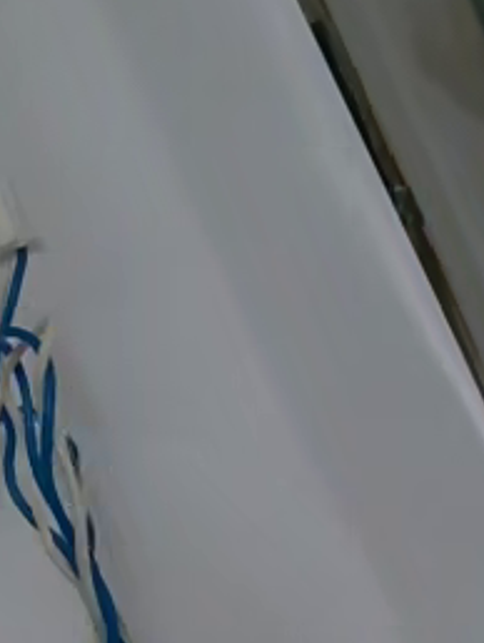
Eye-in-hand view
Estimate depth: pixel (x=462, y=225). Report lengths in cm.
I'd say 13.8 cm.
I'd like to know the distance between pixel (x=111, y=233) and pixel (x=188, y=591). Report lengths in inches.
Around 2.2 in, point to point.
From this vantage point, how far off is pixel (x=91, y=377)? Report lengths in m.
The depth is 0.146 m.
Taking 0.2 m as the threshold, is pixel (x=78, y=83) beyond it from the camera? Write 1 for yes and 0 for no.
0
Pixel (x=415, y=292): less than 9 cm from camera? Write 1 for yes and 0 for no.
0
